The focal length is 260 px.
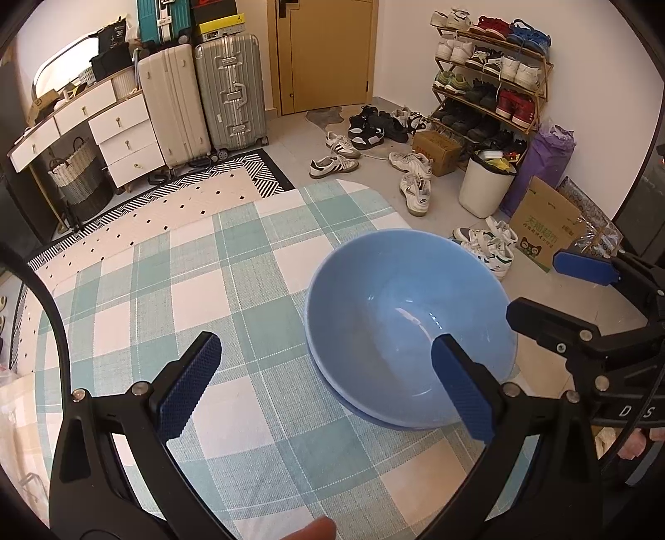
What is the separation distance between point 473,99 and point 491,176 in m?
0.770

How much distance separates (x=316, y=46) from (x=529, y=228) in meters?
2.498

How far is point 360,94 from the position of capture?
2.557m

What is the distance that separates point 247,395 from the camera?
0.269 meters

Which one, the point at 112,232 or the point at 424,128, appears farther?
the point at 424,128

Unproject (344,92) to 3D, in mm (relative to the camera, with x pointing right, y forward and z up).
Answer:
(191, 2461, 1921)

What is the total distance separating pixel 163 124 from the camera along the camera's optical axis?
1235mm

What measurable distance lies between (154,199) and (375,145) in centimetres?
160.8

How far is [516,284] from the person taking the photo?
3.343ft

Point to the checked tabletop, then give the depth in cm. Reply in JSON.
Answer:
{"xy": [175, 291], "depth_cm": 33.9}

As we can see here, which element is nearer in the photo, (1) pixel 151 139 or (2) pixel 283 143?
(1) pixel 151 139

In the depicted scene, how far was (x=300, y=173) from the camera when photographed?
4.958ft

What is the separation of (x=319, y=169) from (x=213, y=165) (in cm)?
80.8

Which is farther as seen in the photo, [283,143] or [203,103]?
[283,143]

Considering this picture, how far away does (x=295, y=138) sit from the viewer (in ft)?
6.085

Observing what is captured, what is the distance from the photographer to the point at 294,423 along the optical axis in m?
0.250

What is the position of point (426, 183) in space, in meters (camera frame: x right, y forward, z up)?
(0.532, 1.269, 0.420)

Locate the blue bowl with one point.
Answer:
[399,316]

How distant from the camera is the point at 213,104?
1.325 m
